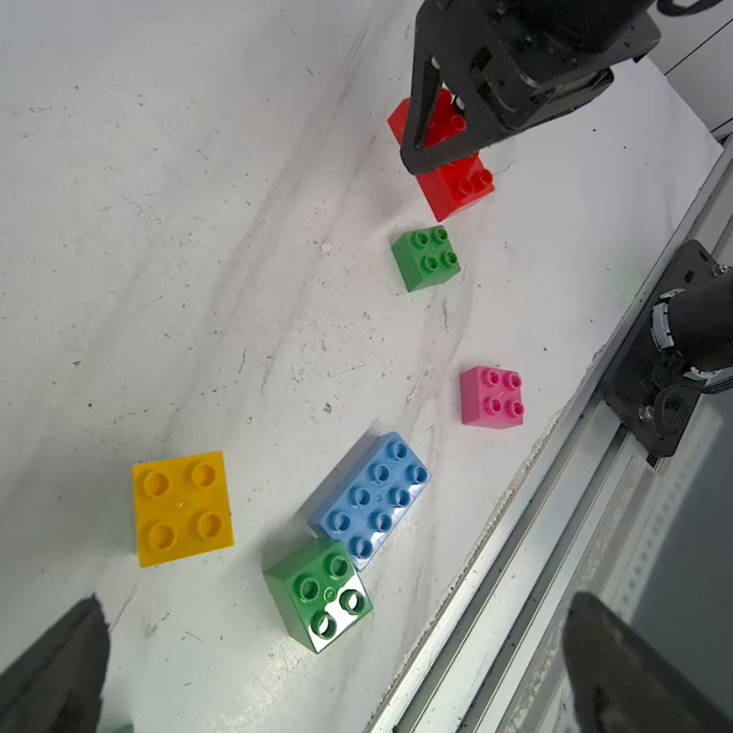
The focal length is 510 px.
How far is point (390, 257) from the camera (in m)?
0.33
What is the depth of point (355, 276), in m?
0.32
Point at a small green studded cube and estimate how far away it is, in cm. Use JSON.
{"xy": [423, 251], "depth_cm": 31.6}
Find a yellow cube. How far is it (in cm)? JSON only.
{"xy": [182, 499], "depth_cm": 17.3}
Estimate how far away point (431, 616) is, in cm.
27.3
